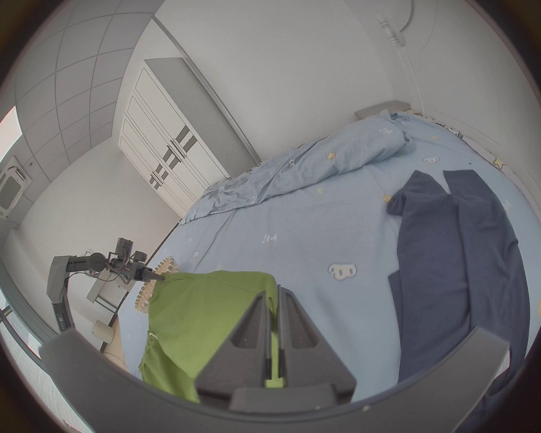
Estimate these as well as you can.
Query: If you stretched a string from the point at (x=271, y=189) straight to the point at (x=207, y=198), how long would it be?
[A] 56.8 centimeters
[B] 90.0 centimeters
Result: A
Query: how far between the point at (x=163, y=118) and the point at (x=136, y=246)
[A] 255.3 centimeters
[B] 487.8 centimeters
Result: A
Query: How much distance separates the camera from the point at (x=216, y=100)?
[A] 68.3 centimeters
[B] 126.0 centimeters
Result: B
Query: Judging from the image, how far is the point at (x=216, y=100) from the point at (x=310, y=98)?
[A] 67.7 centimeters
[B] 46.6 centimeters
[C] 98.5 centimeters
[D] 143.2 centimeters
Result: C
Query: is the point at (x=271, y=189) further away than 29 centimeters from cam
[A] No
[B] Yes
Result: B
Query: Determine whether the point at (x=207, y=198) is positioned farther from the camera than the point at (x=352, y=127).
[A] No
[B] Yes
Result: B
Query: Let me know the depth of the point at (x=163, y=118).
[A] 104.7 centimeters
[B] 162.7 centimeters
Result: A
